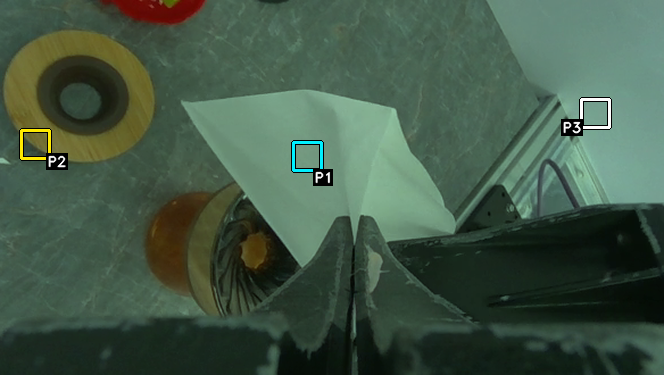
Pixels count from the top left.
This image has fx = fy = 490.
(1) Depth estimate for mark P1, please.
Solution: 0.176 m.
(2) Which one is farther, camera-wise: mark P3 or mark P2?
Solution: Mark P3 lies farther out.
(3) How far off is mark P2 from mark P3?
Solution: About 0.714 m, straight-line.
